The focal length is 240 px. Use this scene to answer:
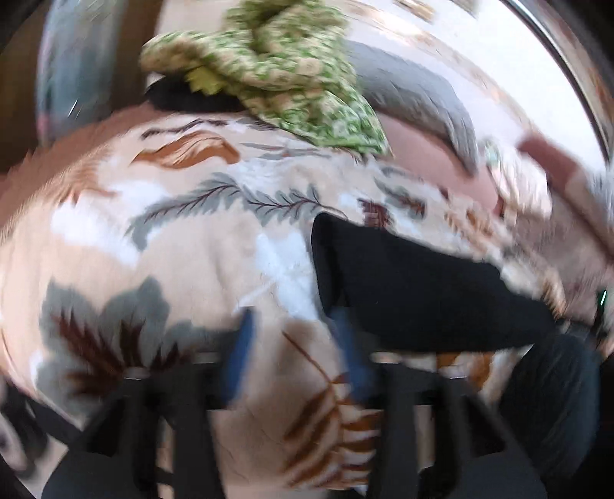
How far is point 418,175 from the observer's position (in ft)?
2.161

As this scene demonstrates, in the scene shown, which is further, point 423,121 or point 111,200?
point 423,121

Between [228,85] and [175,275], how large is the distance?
47.7 centimetres

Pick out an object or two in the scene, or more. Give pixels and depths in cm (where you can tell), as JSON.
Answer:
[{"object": "leaf-print blanket", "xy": [184, 245], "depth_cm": 15.6}, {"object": "crumpled green floral cloth", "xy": [284, 73], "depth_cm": 36.0}, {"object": "grey pillow", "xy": [418, 100], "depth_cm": 51.3}, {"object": "black pants", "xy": [415, 284]}]

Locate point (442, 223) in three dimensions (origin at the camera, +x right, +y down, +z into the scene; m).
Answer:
(0.288, -0.054, 0.397)

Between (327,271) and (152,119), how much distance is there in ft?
1.420

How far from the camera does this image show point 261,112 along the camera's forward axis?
18.73 inches

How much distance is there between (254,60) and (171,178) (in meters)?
0.343

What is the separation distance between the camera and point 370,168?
45.7 centimetres

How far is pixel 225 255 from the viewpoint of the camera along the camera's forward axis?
6.29 inches

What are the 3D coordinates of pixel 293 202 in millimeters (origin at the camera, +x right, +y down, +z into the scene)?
(-2, -51, 243)

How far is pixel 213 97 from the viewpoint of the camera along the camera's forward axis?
0.433 meters

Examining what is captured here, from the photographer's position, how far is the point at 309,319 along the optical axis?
0.146 metres

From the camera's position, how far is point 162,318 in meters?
0.115

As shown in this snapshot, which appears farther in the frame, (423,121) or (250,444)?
(423,121)

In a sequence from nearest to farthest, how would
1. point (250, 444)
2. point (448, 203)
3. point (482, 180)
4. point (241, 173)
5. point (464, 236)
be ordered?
point (250, 444)
point (241, 173)
point (464, 236)
point (448, 203)
point (482, 180)

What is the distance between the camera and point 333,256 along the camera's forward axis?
18.5cm

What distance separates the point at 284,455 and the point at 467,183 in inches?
35.68
